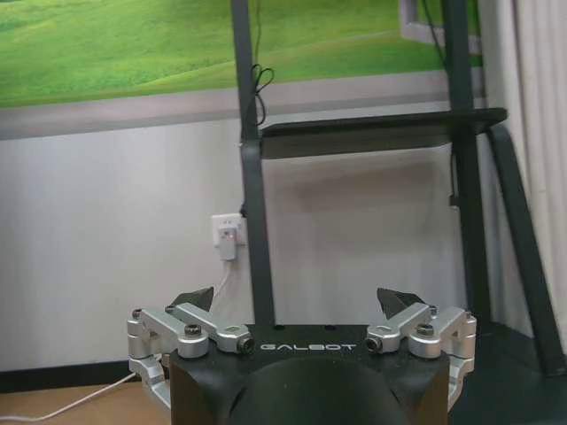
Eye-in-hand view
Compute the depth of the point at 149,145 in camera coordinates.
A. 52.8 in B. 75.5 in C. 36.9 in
C. 36.9 in

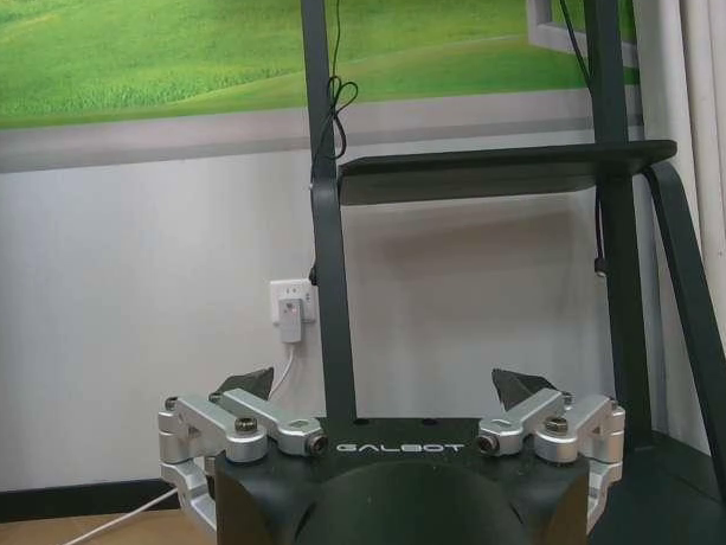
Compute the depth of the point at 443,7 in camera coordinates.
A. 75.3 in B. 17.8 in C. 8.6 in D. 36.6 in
D. 36.6 in

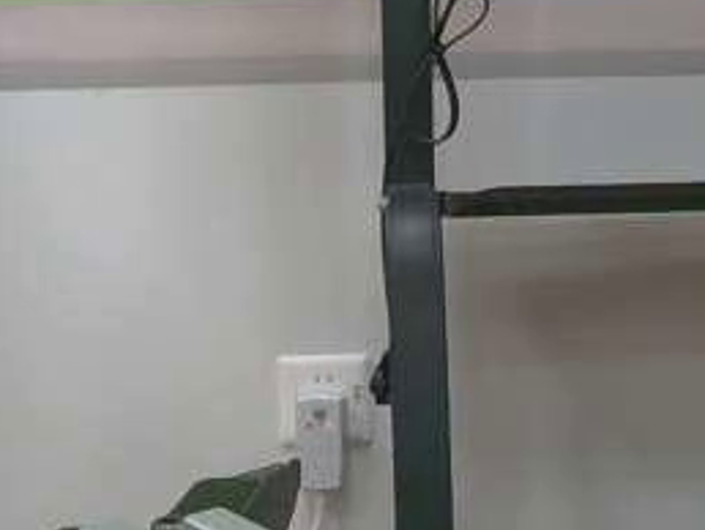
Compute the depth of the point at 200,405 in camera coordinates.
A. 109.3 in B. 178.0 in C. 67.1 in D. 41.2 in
D. 41.2 in

